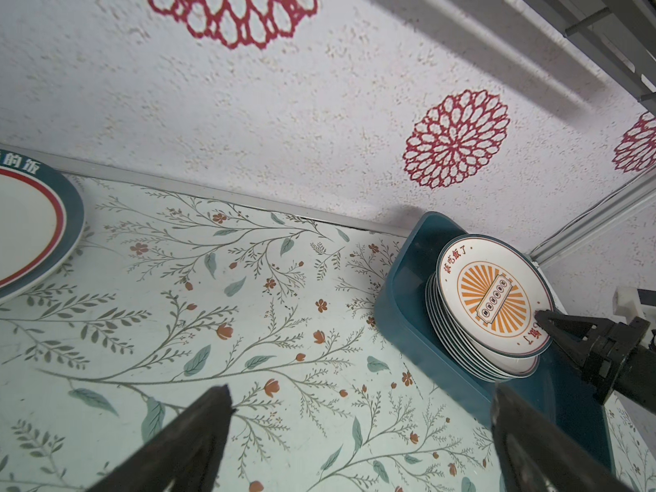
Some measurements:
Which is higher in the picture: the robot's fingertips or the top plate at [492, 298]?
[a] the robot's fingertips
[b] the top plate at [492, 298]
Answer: [b]
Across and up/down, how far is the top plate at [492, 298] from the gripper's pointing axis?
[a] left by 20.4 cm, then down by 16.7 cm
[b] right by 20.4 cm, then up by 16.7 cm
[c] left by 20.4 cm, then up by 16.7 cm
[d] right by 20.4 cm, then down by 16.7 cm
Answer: [d]
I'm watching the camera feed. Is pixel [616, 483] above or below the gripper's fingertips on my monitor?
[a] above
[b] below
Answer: [b]
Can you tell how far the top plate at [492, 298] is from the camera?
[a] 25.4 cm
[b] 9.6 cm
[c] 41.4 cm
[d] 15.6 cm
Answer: [c]
